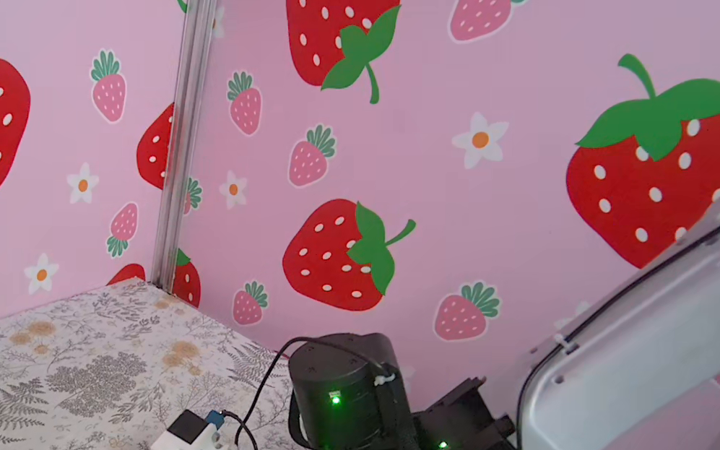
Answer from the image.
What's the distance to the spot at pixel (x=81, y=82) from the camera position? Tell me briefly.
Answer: The camera is separated from the spot at pixel (x=81, y=82) by 25.2 in.
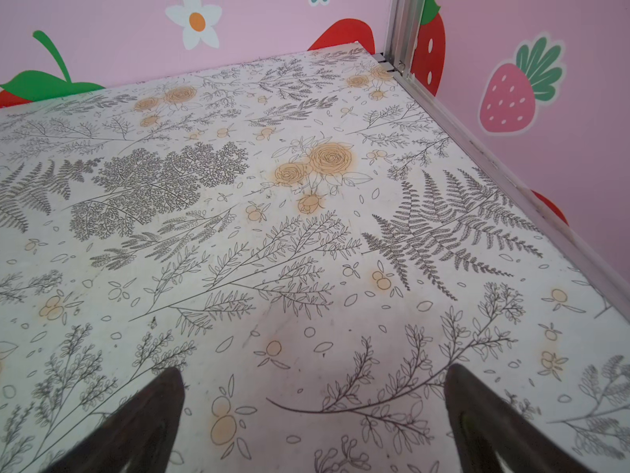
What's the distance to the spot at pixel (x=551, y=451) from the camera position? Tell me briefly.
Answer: The camera is separated from the spot at pixel (x=551, y=451) by 2.4 in.
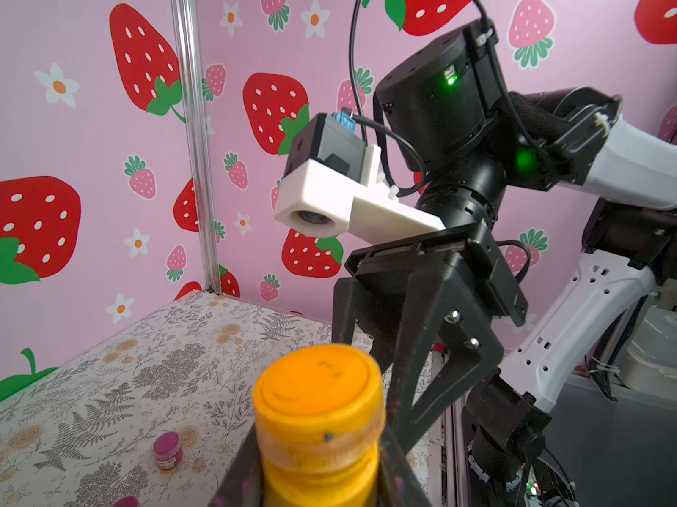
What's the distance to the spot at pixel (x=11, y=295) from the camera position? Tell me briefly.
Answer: The camera is separated from the spot at pixel (x=11, y=295) by 18.3 in.
